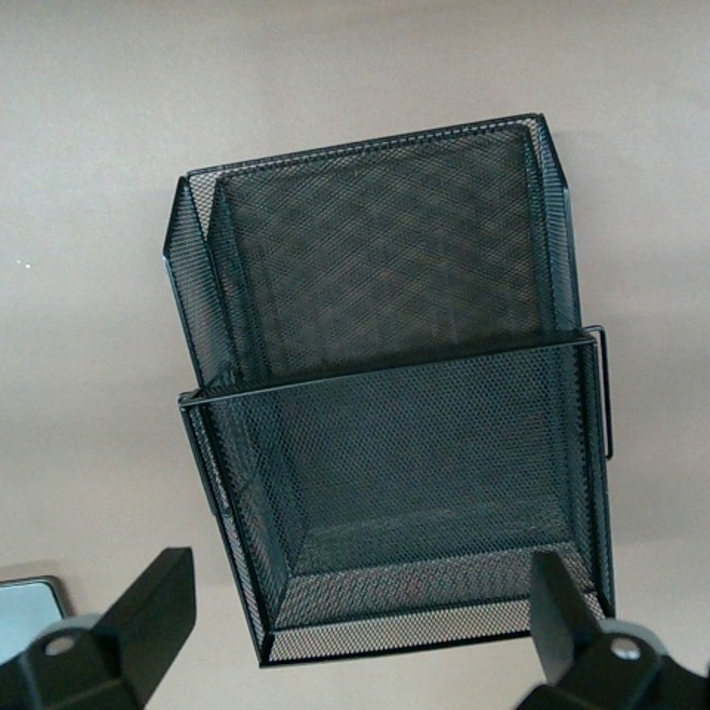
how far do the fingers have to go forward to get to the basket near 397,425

approximately 329 mm

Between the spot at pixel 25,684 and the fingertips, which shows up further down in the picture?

the spot at pixel 25,684

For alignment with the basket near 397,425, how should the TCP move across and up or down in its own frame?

right: 6 mm; down: 37 mm

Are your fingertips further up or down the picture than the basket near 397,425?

down

